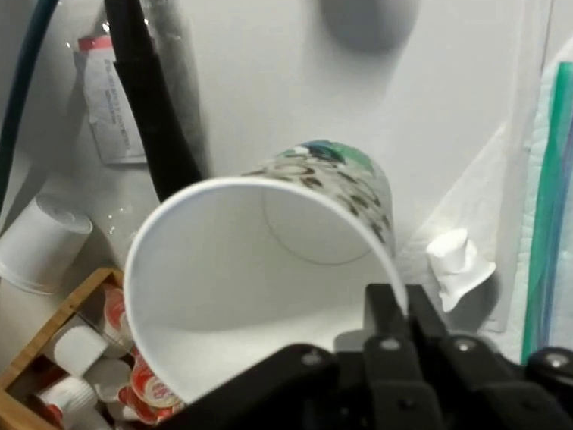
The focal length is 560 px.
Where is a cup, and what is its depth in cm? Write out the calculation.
Pixel: (31, 255)
Edge pixels: (12, 285), (60, 201)
Size in pixels = sqrt((60 - 12)^2 + (285 - 201)^2) = 97 px
Physical size: about 5.6 cm
Distance = focal length * physical size / size in pixels = 560 * 5.6 / 97 = 32.3 cm
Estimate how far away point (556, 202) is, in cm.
30.4
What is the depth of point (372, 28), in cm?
28.9
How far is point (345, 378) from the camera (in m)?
0.123
